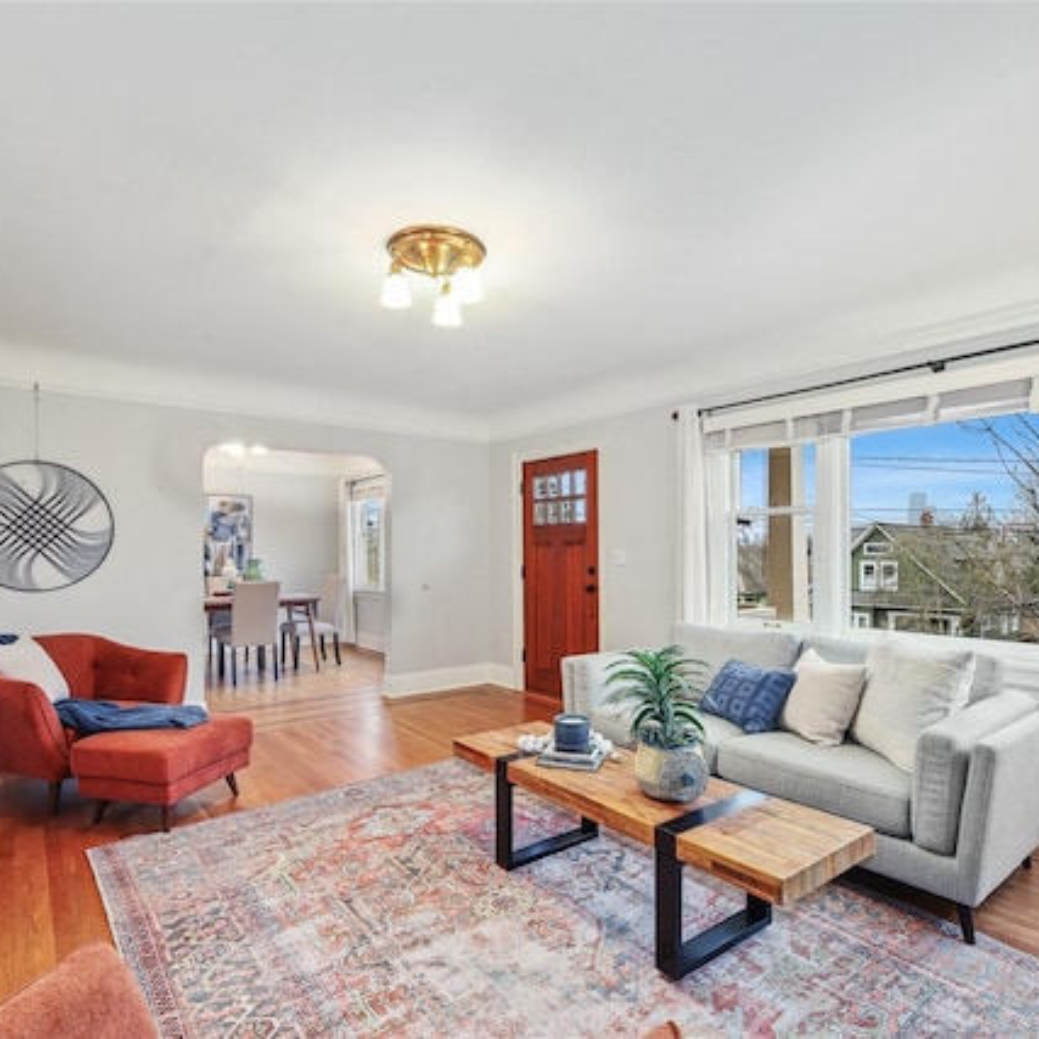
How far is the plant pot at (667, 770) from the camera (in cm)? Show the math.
Endpoints: (633, 770), (709, 770)
Actual size ≈ 23.9 cm
Apparent size = 709 − 633 = 76 px
Focal length ≈ 680 px
Distance from the camera = focal length × actual size ÷ apparent size = 680 × 23.9 ÷ 76 = 213.8 cm
